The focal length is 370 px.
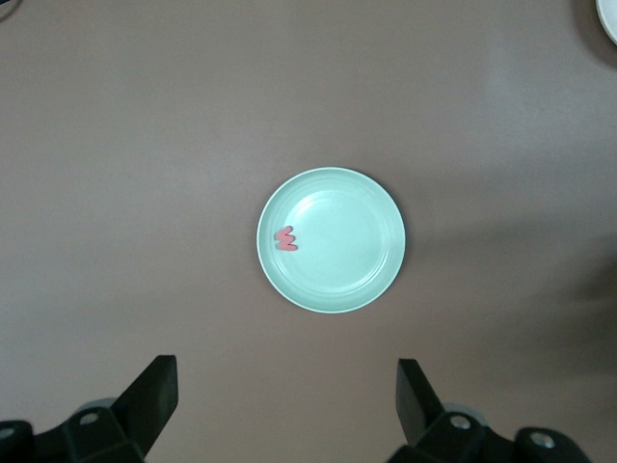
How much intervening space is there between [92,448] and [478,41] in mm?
557

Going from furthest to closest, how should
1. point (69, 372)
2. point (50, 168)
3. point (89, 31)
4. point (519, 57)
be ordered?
point (69, 372)
point (50, 168)
point (89, 31)
point (519, 57)

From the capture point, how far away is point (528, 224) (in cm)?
50.5

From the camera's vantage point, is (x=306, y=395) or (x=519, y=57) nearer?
(x=519, y=57)

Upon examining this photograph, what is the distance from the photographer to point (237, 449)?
596mm

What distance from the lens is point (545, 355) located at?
0.531m

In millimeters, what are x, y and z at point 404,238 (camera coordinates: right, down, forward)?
(123, 4, 494)

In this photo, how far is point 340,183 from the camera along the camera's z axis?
506 millimetres

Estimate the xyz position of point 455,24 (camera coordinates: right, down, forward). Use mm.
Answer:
(185, -271, 475)

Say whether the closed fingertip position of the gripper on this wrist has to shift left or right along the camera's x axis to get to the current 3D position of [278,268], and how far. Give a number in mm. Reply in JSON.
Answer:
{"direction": "left", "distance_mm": 37}

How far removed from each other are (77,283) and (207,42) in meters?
0.407

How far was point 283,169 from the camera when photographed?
521 millimetres

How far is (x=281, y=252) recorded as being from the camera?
531mm

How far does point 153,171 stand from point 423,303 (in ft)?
1.416

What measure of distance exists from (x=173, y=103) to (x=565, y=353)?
659 millimetres

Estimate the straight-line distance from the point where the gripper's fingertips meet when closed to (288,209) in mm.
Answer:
372

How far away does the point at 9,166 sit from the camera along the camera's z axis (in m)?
0.554

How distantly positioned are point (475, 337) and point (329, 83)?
0.411 m

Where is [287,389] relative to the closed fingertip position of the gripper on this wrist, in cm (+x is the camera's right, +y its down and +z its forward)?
(-2.6, 17.3, 40.8)

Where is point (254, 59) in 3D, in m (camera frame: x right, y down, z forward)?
(-0.078, -0.238, 0.502)

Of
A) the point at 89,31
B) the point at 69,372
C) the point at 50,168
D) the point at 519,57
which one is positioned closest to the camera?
the point at 519,57

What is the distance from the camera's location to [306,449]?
23.06 inches

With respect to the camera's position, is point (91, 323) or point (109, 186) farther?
point (91, 323)

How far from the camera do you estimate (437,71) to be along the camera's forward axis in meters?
0.485

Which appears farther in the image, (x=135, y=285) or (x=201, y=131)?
(x=135, y=285)

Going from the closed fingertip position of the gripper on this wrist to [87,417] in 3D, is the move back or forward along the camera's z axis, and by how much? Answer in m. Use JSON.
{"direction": "back", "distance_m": 0.056}

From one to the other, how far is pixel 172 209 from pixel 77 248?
6.50 inches
